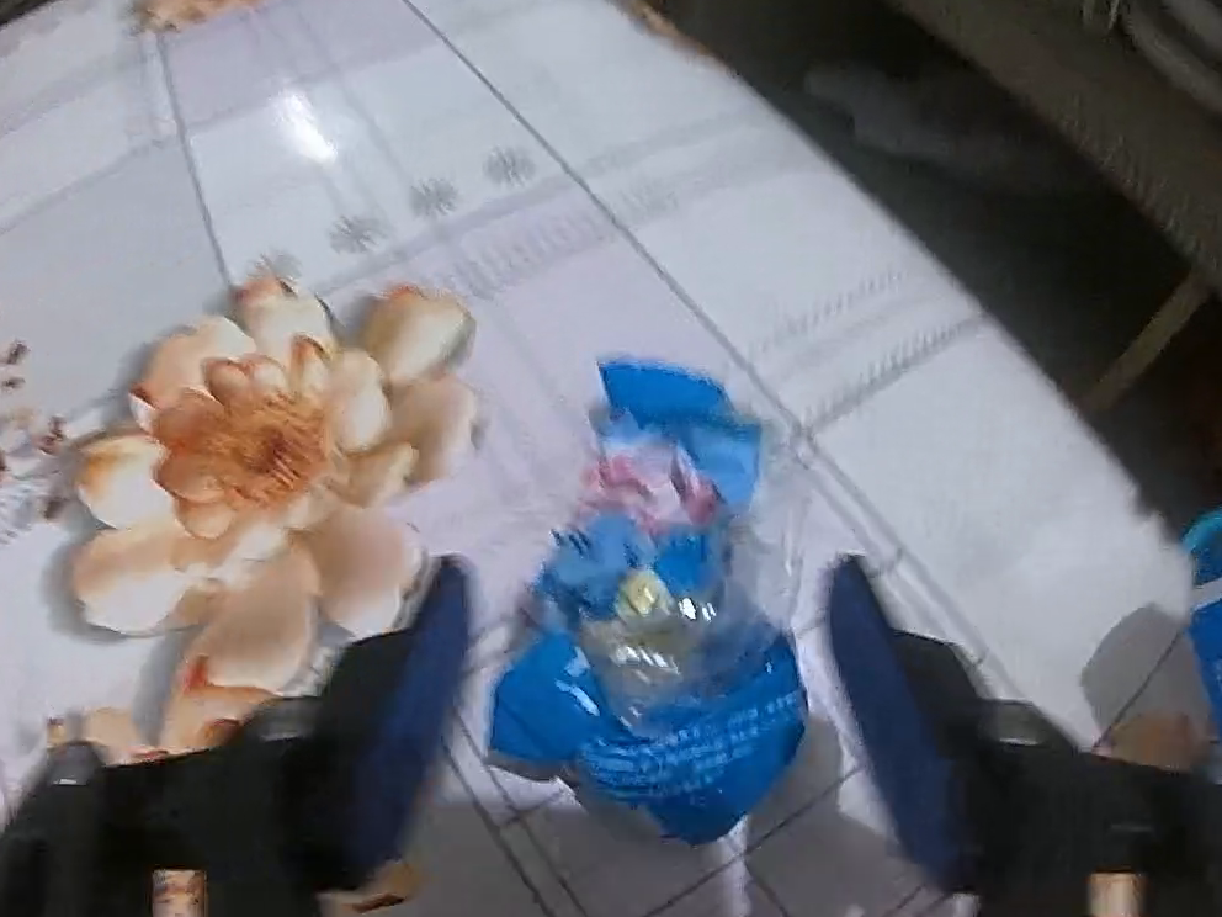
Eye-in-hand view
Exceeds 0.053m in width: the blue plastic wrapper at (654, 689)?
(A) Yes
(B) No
B
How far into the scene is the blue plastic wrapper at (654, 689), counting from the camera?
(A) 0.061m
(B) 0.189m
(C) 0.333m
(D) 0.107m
D
